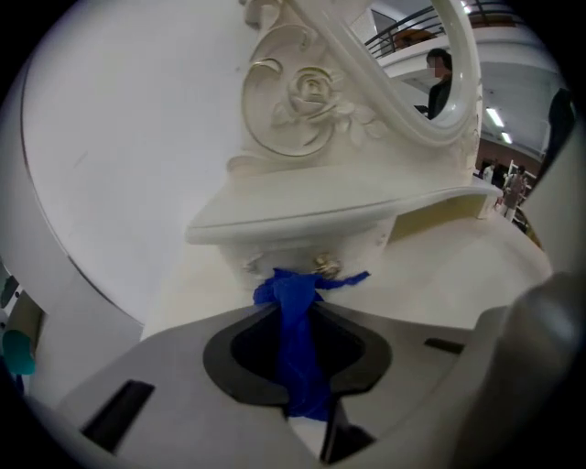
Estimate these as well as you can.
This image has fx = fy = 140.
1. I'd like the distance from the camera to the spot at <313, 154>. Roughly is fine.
About 16 centimetres from the camera.
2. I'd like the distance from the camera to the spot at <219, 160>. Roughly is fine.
About 15 centimetres from the camera.
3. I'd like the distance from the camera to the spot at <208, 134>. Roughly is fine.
About 13 centimetres from the camera.
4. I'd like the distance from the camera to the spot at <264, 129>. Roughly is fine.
About 14 centimetres from the camera.
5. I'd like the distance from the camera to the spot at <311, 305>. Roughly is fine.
About 9 centimetres from the camera.
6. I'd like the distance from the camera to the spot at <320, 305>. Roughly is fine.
About 9 centimetres from the camera.
